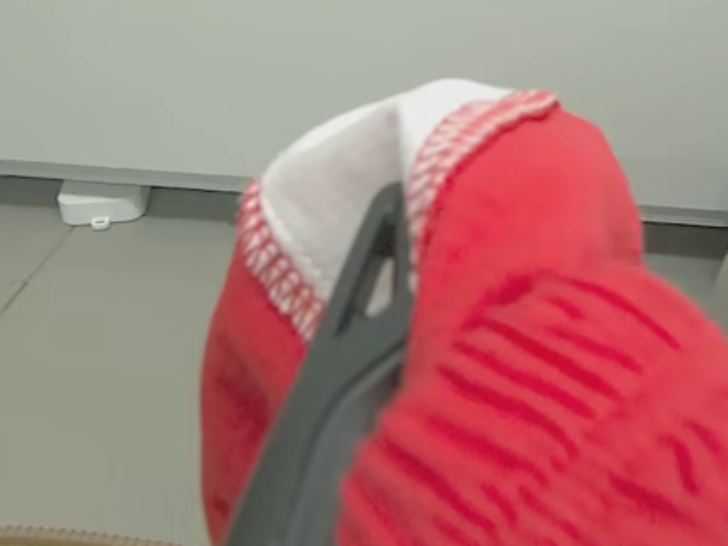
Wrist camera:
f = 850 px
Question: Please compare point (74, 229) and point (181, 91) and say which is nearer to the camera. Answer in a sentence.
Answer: Point (181, 91) is closer to the camera.

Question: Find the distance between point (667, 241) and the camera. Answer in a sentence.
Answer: Point (667, 241) sits about 866 mm away.

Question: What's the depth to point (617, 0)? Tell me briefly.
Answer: Around 672 mm.

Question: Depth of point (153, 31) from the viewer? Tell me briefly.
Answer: About 785 mm from the camera.

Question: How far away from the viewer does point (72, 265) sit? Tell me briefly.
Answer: Looks like 915 mm.

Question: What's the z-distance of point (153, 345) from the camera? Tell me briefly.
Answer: About 821 mm from the camera.

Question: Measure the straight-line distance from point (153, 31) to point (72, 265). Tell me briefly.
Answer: 275 mm or so.

